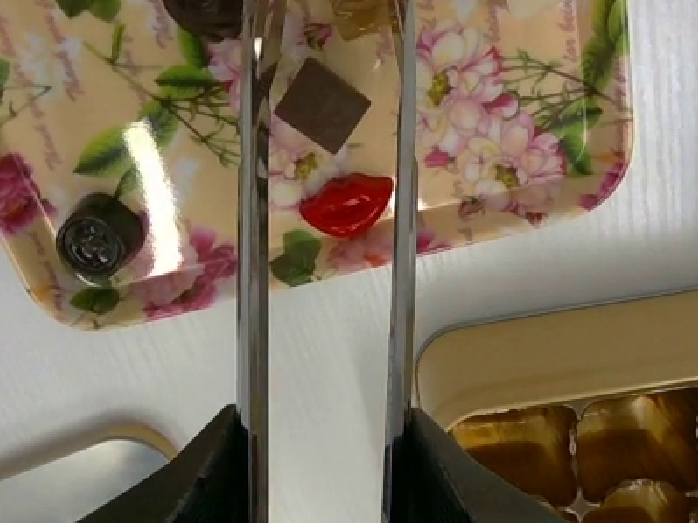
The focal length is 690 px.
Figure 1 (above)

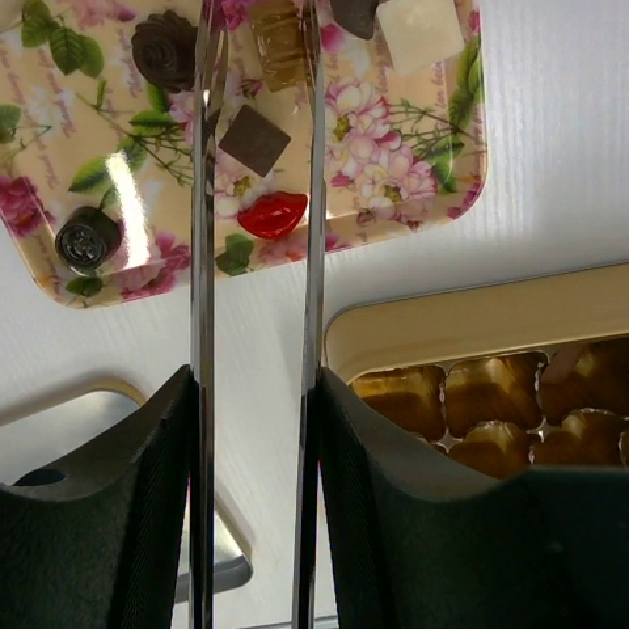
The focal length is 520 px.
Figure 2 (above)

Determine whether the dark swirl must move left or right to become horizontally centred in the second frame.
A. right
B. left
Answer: A
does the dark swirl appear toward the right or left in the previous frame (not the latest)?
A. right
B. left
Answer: B
